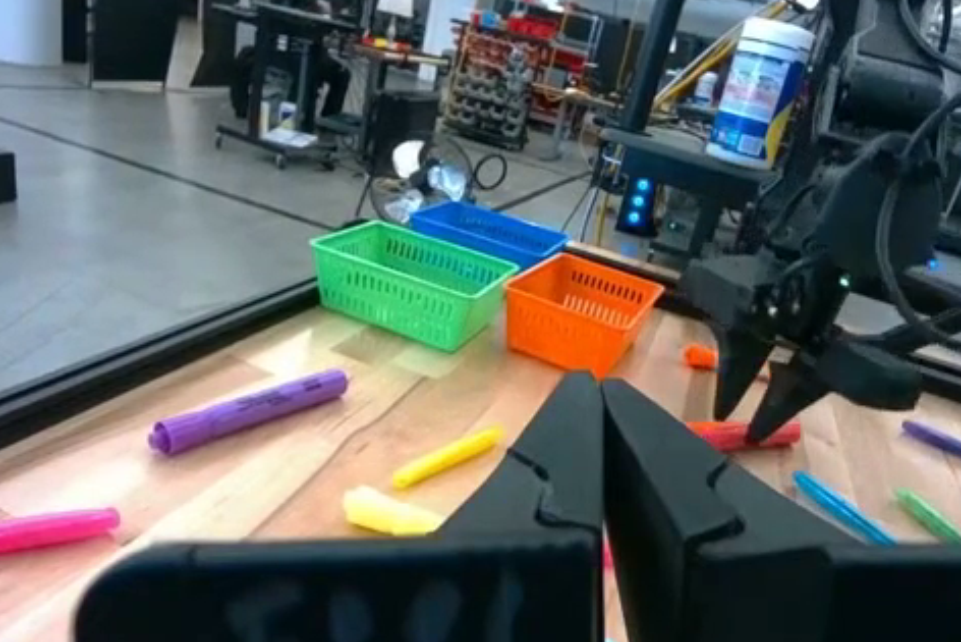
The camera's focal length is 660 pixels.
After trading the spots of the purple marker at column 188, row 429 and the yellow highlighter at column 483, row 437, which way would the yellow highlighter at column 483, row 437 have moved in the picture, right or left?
left
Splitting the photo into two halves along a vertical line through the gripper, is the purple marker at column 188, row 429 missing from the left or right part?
right
